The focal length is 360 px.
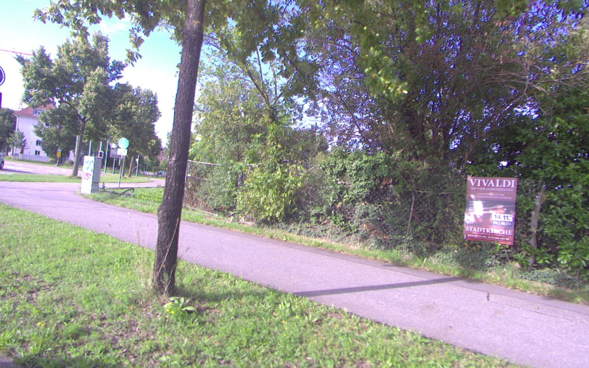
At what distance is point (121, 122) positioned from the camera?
2429cm

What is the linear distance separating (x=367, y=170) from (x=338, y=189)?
0.85 metres

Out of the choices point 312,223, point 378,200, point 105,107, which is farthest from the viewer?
point 105,107

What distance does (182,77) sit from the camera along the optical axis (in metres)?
3.73

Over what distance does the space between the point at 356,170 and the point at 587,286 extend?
15.1ft

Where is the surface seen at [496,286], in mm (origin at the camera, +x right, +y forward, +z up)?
(3363, 5830, -1646)

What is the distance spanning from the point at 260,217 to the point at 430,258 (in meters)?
4.96

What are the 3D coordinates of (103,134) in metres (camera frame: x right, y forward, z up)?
(-14.77, 28.54, 3.66)

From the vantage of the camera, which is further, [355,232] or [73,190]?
[73,190]

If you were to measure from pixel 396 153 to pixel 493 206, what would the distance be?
2638mm

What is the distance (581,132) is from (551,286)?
2586 millimetres

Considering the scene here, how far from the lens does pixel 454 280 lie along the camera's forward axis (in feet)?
19.8

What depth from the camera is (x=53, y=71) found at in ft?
77.9

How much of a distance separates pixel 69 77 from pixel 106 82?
2204 mm

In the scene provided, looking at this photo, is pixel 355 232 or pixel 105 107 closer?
pixel 355 232

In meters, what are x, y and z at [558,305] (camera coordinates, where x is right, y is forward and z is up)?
(3.92, 5.17, -1.73)

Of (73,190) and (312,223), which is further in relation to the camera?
(73,190)

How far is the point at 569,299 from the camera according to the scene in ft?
17.8

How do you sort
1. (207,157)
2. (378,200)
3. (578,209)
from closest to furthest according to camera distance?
(578,209)
(378,200)
(207,157)

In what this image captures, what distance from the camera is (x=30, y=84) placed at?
23.5 m

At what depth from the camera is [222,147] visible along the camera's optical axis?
1220 cm

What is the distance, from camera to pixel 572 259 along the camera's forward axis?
5.81 m

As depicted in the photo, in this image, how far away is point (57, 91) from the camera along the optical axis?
24.1 metres
